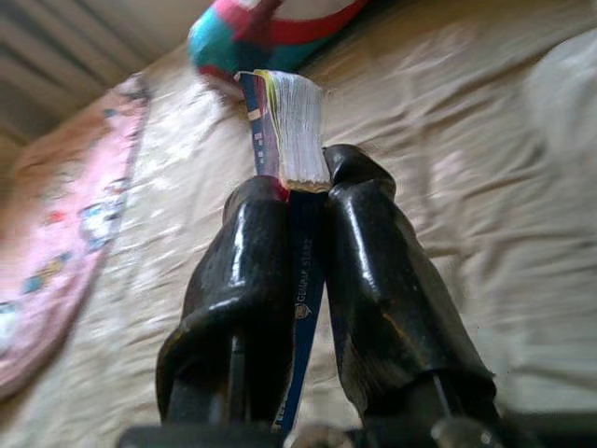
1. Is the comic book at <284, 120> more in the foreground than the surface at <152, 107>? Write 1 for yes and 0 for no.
1
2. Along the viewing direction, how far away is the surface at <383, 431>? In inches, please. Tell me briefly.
From the lens, the surface at <383, 431> is about 2.3 in away.
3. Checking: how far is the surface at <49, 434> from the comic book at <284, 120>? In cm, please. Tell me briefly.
The straight-line distance between the surface at <49, 434> and the comic book at <284, 120> is 73.6 cm.
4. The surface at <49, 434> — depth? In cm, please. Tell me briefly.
Seen from the camera, the surface at <49, 434> lies at a depth of 59.4 cm.
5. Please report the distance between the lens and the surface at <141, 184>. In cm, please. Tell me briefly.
In camera coordinates, the surface at <141, 184> has a depth of 88.6 cm.
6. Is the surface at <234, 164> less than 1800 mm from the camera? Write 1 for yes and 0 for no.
1
